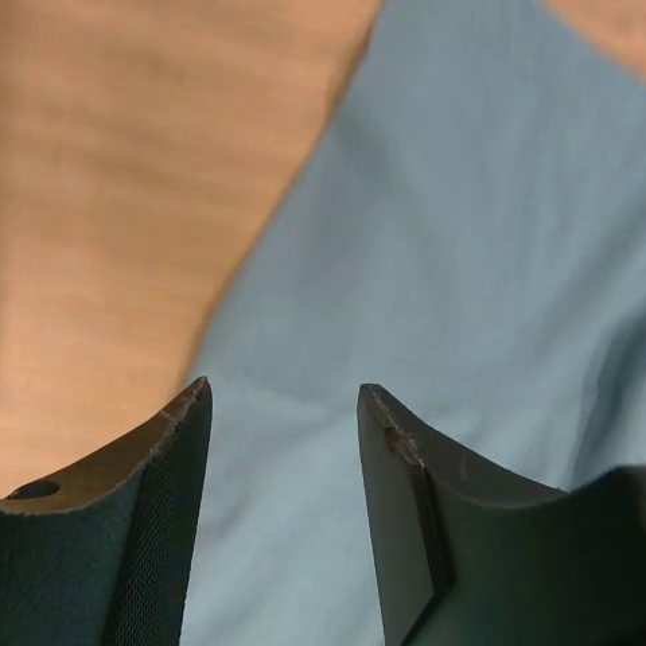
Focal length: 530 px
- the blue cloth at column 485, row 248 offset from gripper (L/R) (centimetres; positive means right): +9
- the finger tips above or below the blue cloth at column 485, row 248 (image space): below
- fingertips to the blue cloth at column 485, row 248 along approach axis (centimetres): 10
